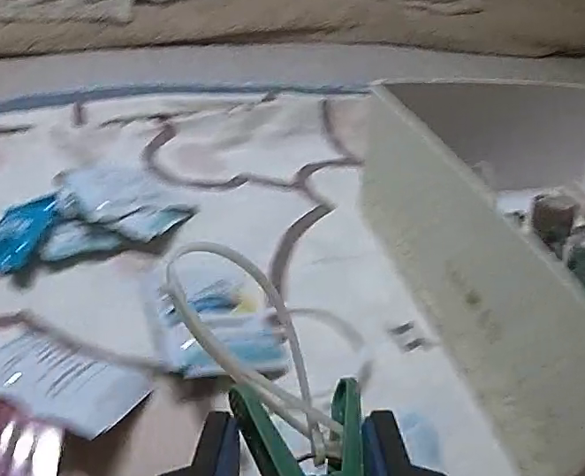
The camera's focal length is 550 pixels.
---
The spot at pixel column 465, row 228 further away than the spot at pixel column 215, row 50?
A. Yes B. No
B. No
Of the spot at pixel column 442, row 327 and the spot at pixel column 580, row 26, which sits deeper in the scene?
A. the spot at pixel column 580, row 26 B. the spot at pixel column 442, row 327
A. the spot at pixel column 580, row 26
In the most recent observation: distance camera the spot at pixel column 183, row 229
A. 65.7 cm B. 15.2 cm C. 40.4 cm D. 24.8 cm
C. 40.4 cm
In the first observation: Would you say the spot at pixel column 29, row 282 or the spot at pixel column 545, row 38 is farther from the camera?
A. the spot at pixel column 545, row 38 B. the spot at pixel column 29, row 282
A. the spot at pixel column 545, row 38
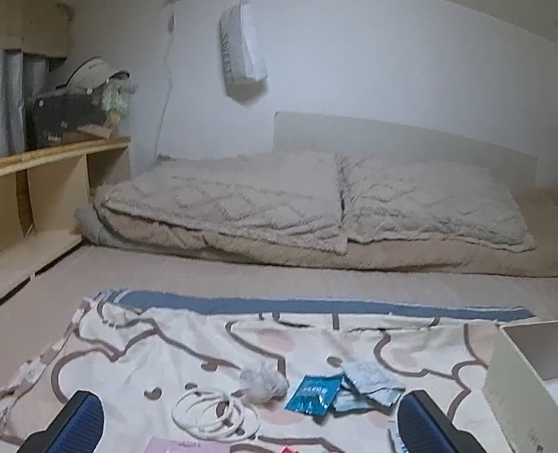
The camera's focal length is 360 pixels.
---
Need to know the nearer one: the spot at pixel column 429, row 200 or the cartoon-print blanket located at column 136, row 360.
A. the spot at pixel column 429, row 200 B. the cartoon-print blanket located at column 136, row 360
B. the cartoon-print blanket located at column 136, row 360
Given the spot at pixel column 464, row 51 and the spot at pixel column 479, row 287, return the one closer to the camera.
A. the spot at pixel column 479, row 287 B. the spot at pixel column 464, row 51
A. the spot at pixel column 479, row 287
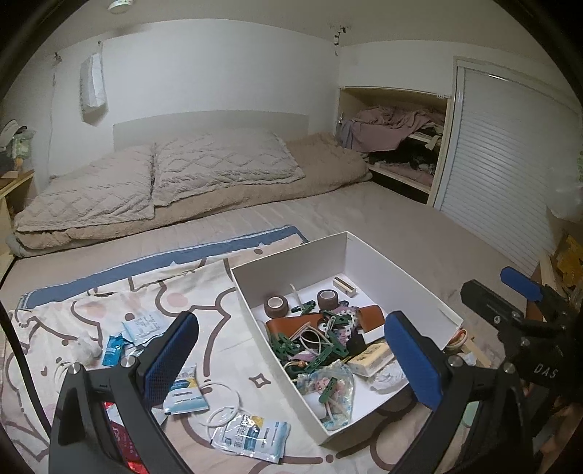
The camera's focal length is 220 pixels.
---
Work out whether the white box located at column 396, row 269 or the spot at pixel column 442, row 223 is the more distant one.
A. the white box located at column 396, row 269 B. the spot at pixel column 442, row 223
B. the spot at pixel column 442, row 223
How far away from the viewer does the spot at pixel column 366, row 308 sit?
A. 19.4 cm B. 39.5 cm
B. 39.5 cm
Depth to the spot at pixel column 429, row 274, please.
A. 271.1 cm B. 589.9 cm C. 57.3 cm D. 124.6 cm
C. 57.3 cm
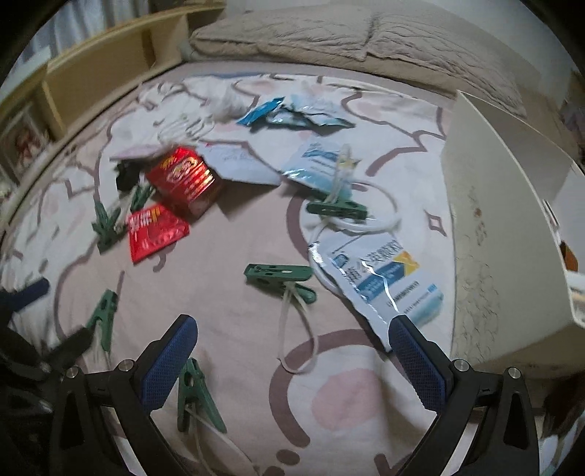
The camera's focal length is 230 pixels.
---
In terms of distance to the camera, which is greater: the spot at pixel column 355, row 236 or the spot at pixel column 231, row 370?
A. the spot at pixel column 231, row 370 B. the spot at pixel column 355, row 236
B. the spot at pixel column 355, row 236
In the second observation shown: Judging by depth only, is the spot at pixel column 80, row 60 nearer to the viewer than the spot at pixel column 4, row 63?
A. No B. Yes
A. No
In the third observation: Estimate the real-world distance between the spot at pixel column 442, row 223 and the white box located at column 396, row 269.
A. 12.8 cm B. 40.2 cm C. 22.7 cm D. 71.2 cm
D. 71.2 cm
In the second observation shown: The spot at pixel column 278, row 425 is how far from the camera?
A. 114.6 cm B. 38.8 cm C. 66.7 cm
B. 38.8 cm
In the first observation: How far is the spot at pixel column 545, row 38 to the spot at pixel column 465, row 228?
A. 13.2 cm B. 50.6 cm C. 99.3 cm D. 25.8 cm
C. 99.3 cm
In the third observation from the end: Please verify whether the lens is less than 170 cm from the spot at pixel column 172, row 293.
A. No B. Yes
B. Yes
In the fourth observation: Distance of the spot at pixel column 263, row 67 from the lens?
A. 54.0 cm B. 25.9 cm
A. 54.0 cm
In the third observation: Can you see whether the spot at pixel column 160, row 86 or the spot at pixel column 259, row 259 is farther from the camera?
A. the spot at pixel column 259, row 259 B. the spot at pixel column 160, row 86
B. the spot at pixel column 160, row 86
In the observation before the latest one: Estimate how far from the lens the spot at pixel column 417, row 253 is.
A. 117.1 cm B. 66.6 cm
B. 66.6 cm
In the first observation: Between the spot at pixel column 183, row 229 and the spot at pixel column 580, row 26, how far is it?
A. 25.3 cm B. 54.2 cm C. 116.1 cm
C. 116.1 cm
